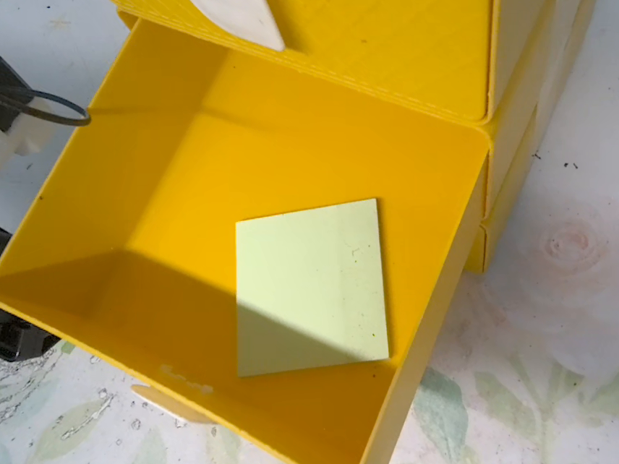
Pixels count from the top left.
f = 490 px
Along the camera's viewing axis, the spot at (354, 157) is 10.3 inches out.
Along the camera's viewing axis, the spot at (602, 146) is 12.3 inches out.
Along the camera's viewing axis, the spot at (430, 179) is 9.6 inches out.
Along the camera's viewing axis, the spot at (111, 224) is 11.1 inches out.
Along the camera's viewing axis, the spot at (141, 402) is 13.6 inches out.
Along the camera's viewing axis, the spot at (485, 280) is 11.9 inches out.
